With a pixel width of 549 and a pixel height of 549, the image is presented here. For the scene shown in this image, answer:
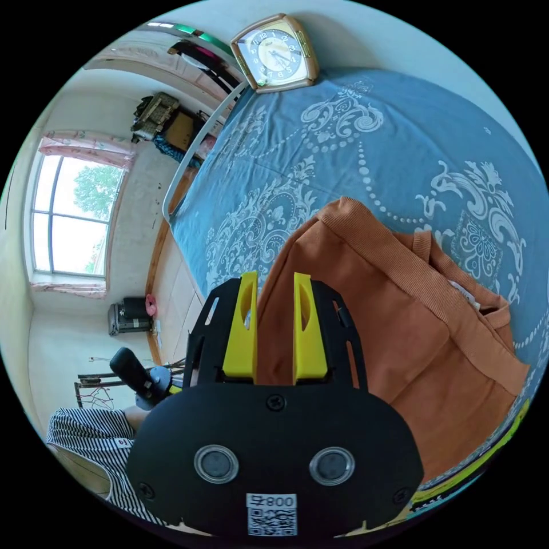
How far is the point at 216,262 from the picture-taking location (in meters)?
0.60

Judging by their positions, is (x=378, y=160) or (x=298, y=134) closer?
(x=378, y=160)

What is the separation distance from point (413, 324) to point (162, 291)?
4.07m

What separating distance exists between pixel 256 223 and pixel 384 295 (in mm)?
413

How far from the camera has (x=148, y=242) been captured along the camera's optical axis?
116.65 inches

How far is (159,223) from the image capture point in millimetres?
2909

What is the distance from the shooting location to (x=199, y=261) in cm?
68.2

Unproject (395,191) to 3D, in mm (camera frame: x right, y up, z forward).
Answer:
(261, 191, 266)

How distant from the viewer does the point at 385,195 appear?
28.0 cm

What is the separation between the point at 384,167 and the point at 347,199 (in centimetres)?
17.7

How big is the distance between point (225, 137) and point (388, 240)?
1009 mm

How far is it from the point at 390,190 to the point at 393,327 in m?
0.29

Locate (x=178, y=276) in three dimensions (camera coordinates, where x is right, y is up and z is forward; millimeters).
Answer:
(-1722, 36, 2514)

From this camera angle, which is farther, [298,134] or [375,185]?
[298,134]

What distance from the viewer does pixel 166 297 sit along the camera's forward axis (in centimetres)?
291.6

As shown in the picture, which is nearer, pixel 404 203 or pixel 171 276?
pixel 404 203

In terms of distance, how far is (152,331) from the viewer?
3612 millimetres

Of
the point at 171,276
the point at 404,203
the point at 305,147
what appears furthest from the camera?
the point at 171,276

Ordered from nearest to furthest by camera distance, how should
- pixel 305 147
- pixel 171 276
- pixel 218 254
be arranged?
pixel 305 147, pixel 218 254, pixel 171 276

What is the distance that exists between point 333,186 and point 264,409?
0.44m

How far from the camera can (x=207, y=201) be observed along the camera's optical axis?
0.69m

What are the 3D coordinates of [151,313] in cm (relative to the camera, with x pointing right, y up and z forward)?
(-329.6, -90.5, 339.9)

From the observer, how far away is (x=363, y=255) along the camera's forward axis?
10.41 inches
